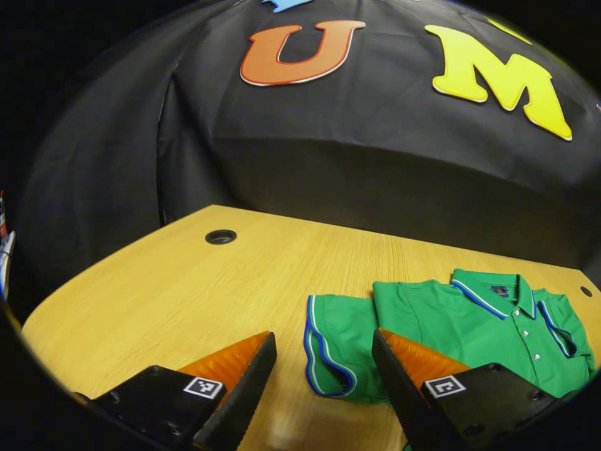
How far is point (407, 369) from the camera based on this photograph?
6.9 centimetres

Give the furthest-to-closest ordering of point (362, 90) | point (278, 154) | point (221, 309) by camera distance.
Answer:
point (278, 154)
point (362, 90)
point (221, 309)

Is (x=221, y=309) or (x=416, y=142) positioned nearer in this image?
(x=221, y=309)

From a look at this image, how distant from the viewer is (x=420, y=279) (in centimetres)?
23.7

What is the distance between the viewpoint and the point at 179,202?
52.0 centimetres

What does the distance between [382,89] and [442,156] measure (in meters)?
0.166

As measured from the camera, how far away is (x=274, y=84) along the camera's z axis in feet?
0.970

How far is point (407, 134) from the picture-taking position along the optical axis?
26.3 cm

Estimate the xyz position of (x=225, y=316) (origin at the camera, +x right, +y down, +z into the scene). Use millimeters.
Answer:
(-79, 102, 174)

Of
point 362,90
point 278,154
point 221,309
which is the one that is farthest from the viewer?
point 278,154

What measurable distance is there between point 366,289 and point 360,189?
0.206 meters

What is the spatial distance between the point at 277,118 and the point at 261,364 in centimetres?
39.3

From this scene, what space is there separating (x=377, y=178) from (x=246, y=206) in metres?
0.292

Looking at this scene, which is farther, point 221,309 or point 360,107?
point 360,107

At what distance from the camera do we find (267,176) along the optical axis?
39.5cm

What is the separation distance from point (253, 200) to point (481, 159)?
1.559ft

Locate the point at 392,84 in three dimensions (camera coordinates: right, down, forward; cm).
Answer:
(14.3, -27.1, 22.9)

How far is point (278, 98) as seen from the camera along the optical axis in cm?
30.4

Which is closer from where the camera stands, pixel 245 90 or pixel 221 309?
pixel 221 309

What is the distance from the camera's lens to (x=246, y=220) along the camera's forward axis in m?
0.393

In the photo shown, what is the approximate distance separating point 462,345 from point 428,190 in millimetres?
286

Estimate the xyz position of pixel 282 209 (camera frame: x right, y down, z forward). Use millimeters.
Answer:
(-38, -38, 424)

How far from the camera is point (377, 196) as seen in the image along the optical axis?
339 millimetres
